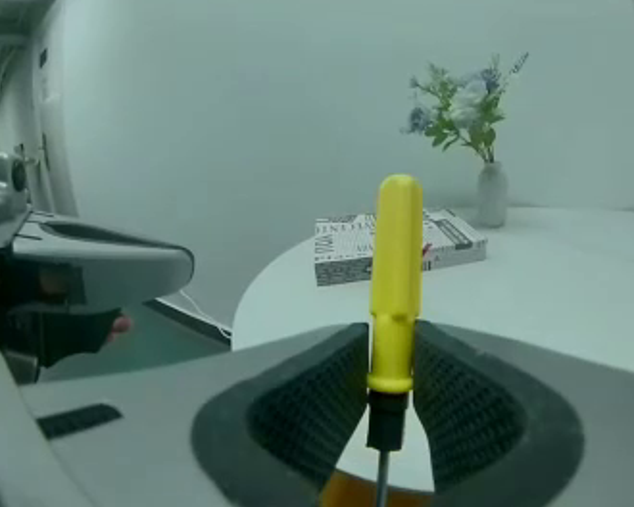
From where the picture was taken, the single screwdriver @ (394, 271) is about 11.2 cm away.
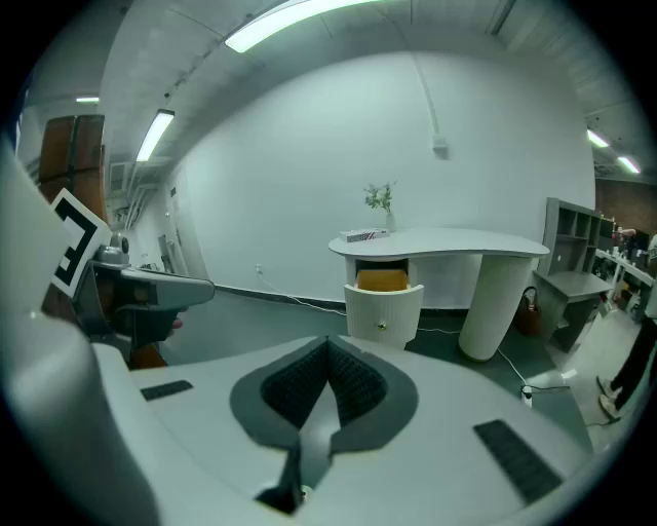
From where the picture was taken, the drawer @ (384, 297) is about 42.8 cm away.
